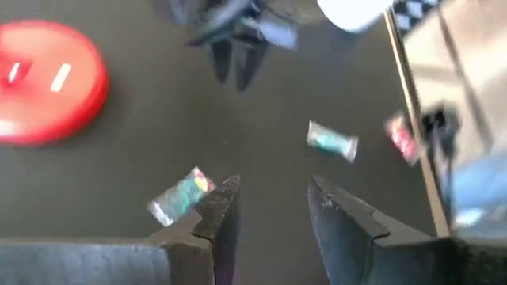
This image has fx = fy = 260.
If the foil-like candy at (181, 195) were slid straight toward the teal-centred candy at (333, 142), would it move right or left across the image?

right

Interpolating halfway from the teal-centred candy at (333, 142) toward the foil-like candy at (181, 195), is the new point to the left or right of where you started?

left

